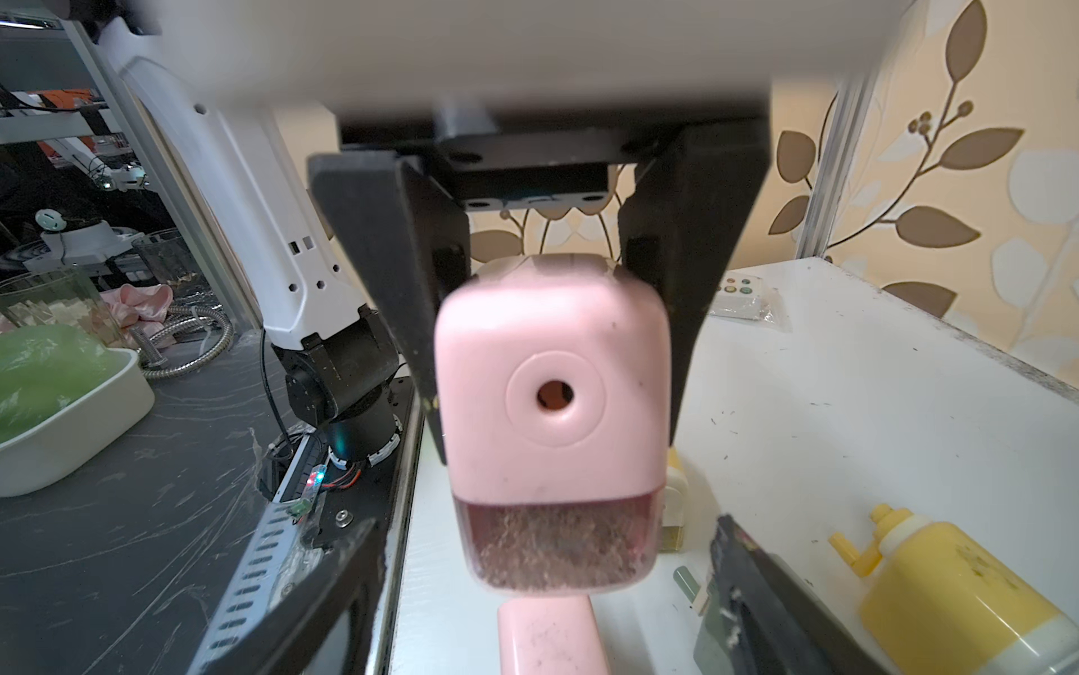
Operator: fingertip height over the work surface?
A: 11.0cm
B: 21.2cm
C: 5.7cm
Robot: B
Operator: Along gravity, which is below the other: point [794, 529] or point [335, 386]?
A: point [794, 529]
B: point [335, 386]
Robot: A
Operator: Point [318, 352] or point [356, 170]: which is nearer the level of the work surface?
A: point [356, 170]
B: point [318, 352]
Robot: B
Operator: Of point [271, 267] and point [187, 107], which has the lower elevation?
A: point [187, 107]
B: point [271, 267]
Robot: B
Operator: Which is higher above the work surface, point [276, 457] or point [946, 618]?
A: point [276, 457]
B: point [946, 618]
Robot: B
